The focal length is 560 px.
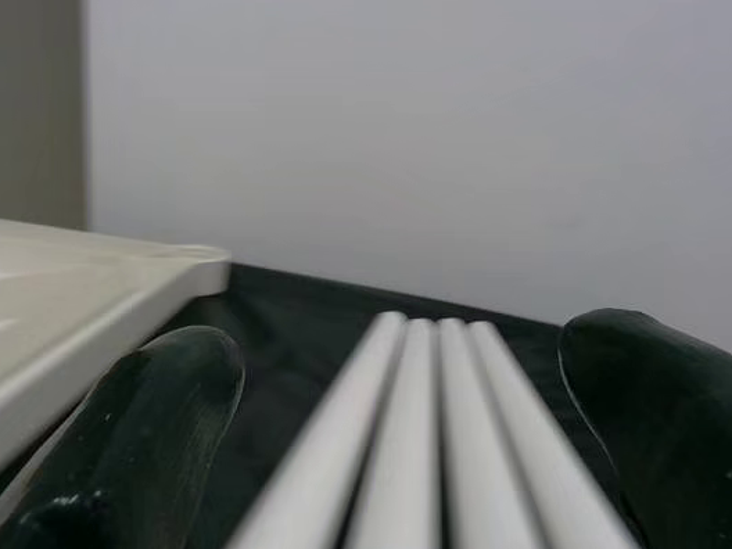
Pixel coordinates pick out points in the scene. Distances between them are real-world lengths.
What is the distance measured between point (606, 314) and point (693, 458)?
0.119 ft

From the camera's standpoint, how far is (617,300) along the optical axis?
0.580 m

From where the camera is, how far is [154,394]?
0.228 feet

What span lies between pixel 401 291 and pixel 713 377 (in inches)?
20.95

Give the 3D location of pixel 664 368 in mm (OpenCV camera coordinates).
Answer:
(41, 13, 77)

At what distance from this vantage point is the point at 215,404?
8.2cm

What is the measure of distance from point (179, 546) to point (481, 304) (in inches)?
21.49

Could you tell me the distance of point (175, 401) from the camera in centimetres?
7.1

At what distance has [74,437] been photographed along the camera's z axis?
0.207 ft

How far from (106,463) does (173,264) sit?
1.412 feet

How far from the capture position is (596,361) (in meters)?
0.091

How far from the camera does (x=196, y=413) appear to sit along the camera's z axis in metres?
0.075

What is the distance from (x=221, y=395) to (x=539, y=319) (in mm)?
547

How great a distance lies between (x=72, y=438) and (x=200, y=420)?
1.7cm

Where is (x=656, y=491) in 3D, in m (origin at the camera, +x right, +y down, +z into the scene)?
(0.039, 0.029, 0.075)

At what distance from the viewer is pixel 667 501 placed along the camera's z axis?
7.3 centimetres

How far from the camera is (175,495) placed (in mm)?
69

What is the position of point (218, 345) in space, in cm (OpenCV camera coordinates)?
(-2.4, 1.2, 9.0)
